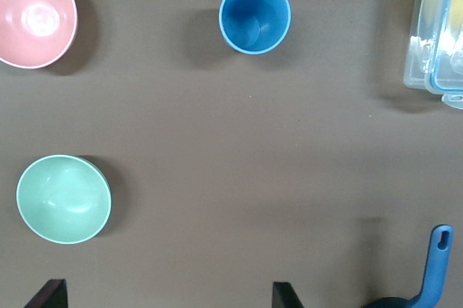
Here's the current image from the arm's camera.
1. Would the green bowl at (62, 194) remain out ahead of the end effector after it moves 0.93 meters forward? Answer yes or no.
no
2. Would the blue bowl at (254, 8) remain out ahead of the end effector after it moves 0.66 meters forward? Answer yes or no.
no
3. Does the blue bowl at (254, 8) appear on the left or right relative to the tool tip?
right
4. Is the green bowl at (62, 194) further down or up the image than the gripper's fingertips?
up
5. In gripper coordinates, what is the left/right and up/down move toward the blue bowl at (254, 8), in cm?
right 9 centimeters; up 23 centimeters
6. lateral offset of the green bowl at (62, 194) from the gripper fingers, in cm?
left 19 centimeters
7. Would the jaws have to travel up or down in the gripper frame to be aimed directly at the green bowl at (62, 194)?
down
